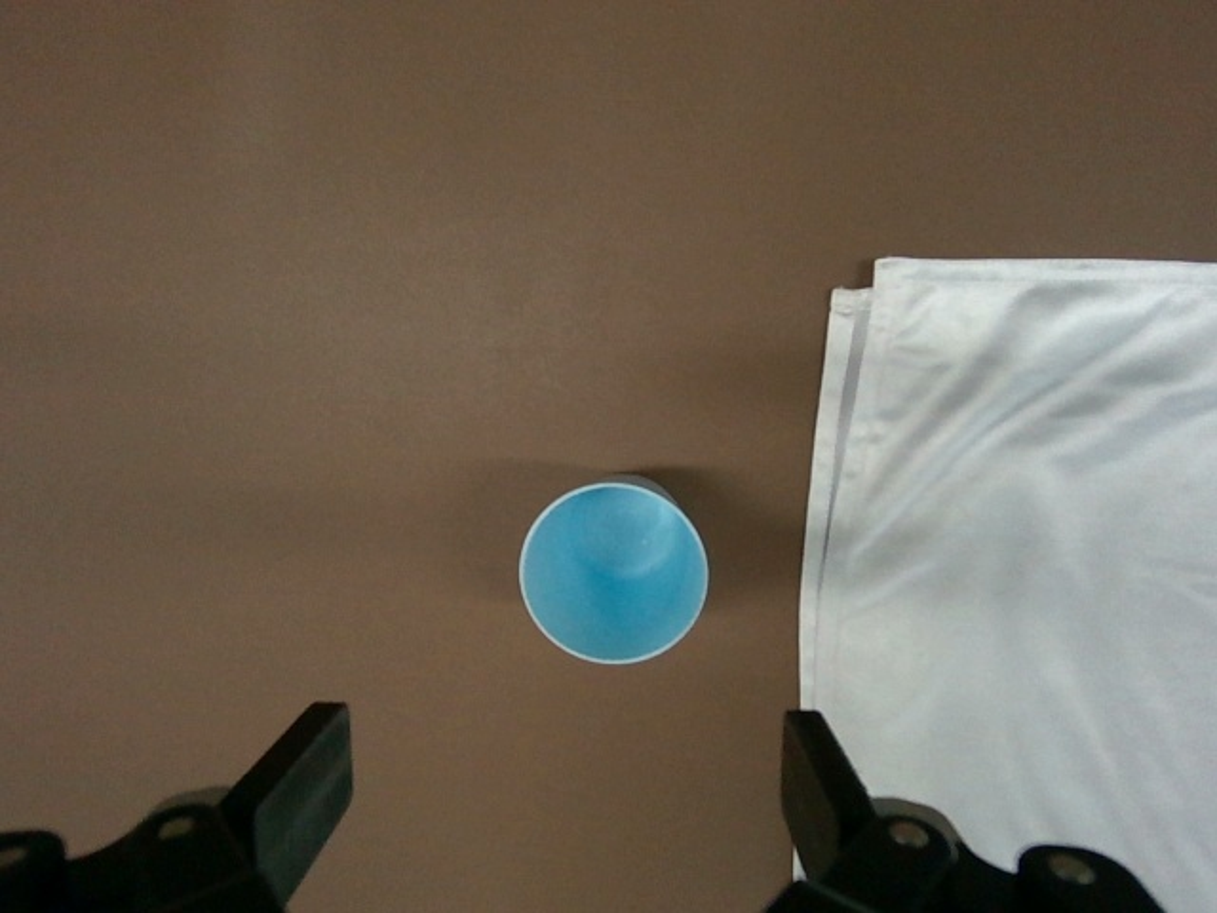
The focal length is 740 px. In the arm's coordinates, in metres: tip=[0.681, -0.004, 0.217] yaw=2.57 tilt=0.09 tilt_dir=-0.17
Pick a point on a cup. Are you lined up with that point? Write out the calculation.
Cup: pixel (613, 571)
Spot straight below the gripper: (628, 533)
Gap right in the image ~ -0.008 m
Gap up in the image ~ -0.019 m
Image right, in the arm's axes = (cos(yaw), sin(yaw)) = (cos(2.57), sin(2.57)) = (-0.841, 0.541)
Image up, in the arm's axes = (-sin(yaw), cos(yaw)) = (-0.541, -0.841)
Move = gap right * image right + gap up * image up = -0.008 * (-0.841, 0.541) + (-0.019) * (-0.541, -0.841) = (0.017, 0.012) m
New position = tip + move = (0.681, -0.004) + (0.017, 0.012) = (0.698, 0.008) m
Length of the move = sqrt(0.017**2 + 0.012**2) = 0.021 m
Lined up (within 0.02 m)? 0.021 >= 0.02, so no
